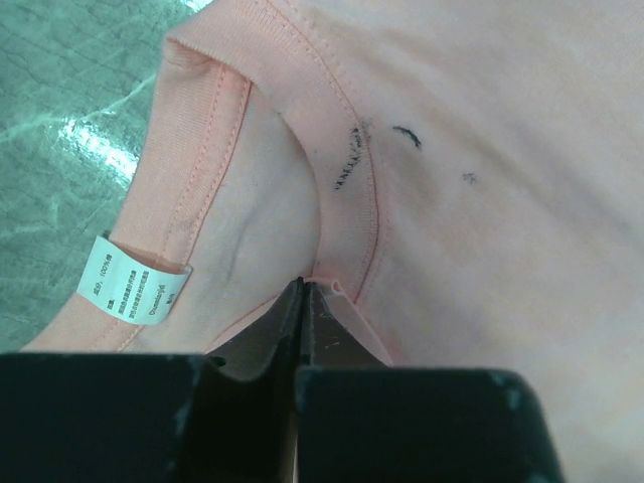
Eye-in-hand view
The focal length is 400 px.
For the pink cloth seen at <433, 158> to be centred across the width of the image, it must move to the left.
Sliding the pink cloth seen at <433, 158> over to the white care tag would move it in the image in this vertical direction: down.
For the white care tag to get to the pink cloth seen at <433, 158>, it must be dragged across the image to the right.
